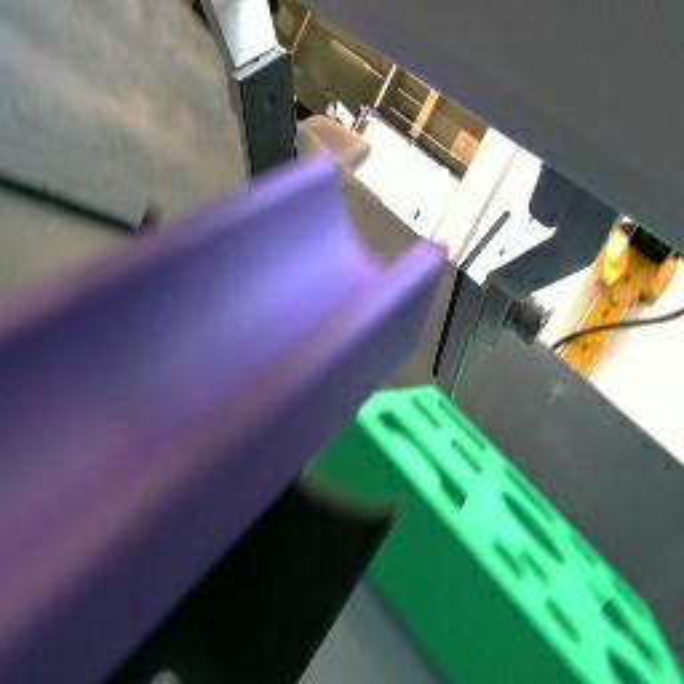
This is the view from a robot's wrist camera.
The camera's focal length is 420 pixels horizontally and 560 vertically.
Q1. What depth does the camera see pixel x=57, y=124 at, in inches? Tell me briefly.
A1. Close to 11.6 in.

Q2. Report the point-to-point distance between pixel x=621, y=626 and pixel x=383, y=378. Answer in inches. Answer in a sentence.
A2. It's about 10.9 in.

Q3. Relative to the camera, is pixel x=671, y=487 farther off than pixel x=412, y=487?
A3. Yep

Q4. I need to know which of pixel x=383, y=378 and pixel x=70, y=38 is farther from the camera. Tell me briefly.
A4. Farther: pixel x=70, y=38

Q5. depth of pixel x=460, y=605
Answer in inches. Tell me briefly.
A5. Close to 7.9 in.

